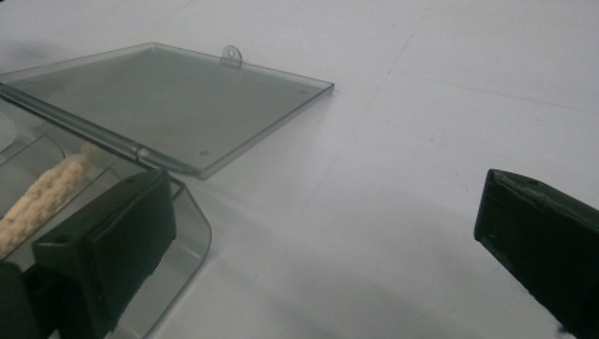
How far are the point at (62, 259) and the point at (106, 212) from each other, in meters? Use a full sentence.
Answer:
The distance of the point at (62, 259) from the point at (106, 212) is about 0.012 m.
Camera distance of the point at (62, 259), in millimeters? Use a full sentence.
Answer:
The point at (62, 259) is at a depth of 55 mm.
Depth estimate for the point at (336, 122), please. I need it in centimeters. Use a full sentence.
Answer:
The point at (336, 122) appears at a camera distance of 18.9 cm.
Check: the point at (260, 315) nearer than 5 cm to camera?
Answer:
no
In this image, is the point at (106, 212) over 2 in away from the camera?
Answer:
yes
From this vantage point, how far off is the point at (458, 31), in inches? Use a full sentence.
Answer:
The camera is separated from the point at (458, 31) by 9.5 in.
